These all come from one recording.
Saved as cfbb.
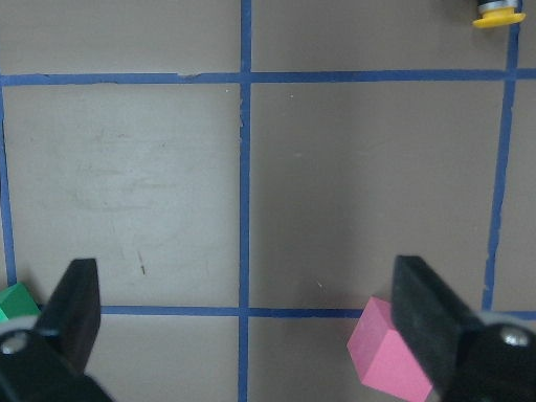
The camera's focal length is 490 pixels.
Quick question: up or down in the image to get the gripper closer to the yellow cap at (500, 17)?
up
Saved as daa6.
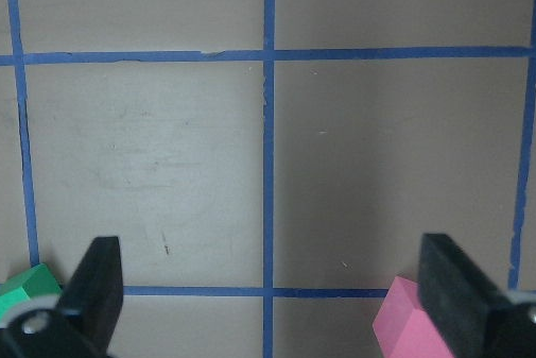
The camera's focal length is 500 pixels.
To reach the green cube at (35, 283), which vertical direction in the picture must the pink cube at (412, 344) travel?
up
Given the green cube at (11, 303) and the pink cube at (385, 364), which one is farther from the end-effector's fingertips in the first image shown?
green cube
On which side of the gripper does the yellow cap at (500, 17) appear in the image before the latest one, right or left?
right
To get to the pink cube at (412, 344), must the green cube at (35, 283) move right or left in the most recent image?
right
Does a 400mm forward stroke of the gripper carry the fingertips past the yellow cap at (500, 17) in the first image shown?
Yes.
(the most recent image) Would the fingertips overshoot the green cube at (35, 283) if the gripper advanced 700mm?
Yes.
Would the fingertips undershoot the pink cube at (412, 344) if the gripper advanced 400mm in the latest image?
No.
